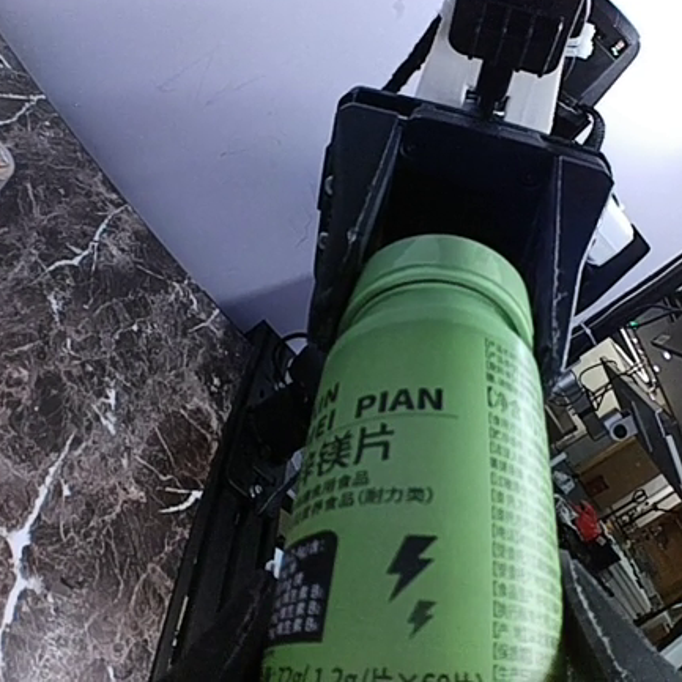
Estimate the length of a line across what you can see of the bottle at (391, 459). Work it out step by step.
Physical size ≈ 4.2 cm
Endpoints: (306, 459), (547, 459)
Apparent size = 547 - 306 = 241 px
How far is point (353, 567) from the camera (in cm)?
6.7
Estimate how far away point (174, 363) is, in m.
0.489
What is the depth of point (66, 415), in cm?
33.0
